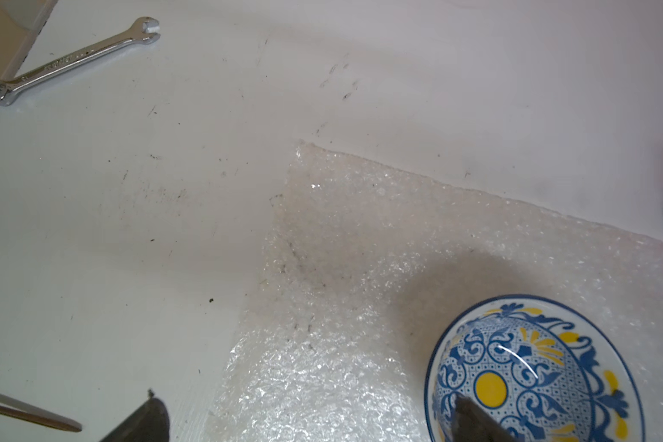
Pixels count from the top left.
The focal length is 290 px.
To get the tool pointing straight at the wrench @ (4, 91), which way do I go and by how much?
[A] left 290 millimetres; up 92 millimetres [B] right 290 millimetres; up 92 millimetres [C] right 290 millimetres; down 92 millimetres [D] left 290 millimetres; down 92 millimetres
A
The bubble wrap @ (389, 248): still ahead of the fingertips after they advance 200 millimetres in the direction they face?
[A] No [B] Yes
A
You're trying to reach the bowl @ (521, 355). Move left or right?
[A] left [B] right
B
Tell me the sideways distance I'd have to cover to line up with the bubble wrap @ (389, 248).
[A] left 66 millimetres [B] right 66 millimetres
B
